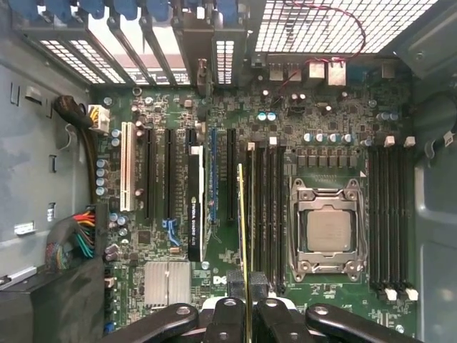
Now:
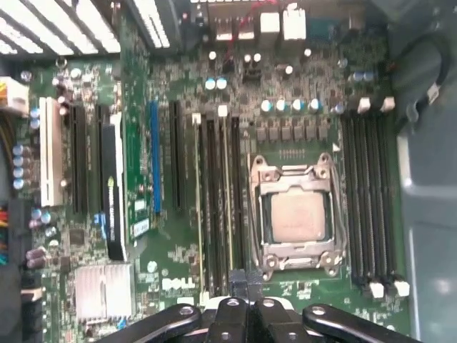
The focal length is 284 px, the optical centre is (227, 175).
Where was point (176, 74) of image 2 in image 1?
[232, 105]
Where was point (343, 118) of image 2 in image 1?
[370, 150]
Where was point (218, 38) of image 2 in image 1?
[271, 78]
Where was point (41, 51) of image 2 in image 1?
[124, 81]
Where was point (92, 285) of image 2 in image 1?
[158, 277]
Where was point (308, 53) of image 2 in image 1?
[344, 95]
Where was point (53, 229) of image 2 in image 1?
[125, 229]
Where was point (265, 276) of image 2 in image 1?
[298, 278]
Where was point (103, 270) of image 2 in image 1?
[167, 266]
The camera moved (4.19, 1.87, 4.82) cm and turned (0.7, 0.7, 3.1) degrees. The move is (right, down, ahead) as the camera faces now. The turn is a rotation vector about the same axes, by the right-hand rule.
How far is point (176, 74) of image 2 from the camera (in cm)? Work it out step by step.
In image 1: (232, 105)
Lens distortion: small
Without the rotation = (232, 105) rotated by (-0.7, -0.7, -3.1) degrees = (225, 109)
Shift in x = 225 - 176 = 49 px
Pixels from centre = 225 - 227 = -2 px
Depth = (focal length · move right - pixels from centre · move ahead) / shift = (284 · 4.19 - (-2) · 4.82) / 49 = (1189.96 - (-9.64)) / 49 = 1199.6 / 49 = 24.5 cm
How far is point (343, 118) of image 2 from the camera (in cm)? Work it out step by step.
In image 1: (370, 150)
Lens distortion: small
Without the rotation = (370, 150) rotated by (-0.7, -0.7, -3.1) degrees = (364, 146)
Shift in y = 146 - 118 = 28 px
Pixels from centre = 146 - 175 = -29 px
Depth = (focal length · move down - pixels from centre · move ahead) / shift = (284 · 1.87 - (-29) · 4.82) / 28 = (531.08 - (-139.78)) / 28 = 670.86 / 28 = 24.0 cm
